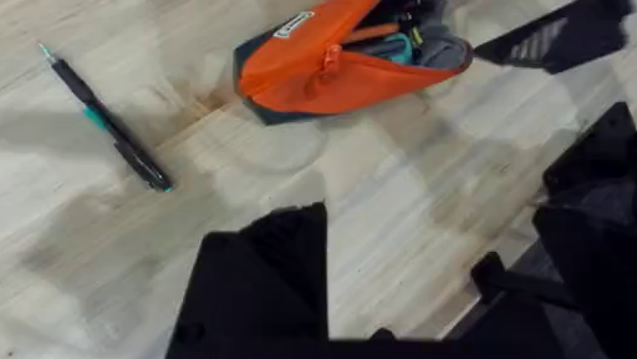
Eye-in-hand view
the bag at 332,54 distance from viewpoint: 350 mm
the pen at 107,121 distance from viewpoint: 370 mm
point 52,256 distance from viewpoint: 361 mm
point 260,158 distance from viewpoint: 431 mm
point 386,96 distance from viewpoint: 417 mm
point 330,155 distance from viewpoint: 463 mm
